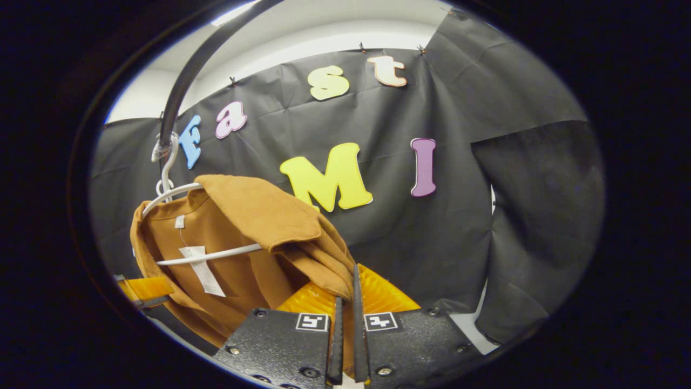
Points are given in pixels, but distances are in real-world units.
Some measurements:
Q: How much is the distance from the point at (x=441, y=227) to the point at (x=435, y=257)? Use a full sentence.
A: The distance of the point at (x=441, y=227) from the point at (x=435, y=257) is about 8.1 in.
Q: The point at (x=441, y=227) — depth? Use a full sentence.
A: In this image, the depth of the point at (x=441, y=227) is roughly 29.6 in.
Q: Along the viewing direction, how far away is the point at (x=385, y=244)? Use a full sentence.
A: The scene depth at the point at (x=385, y=244) is 30.4 in.
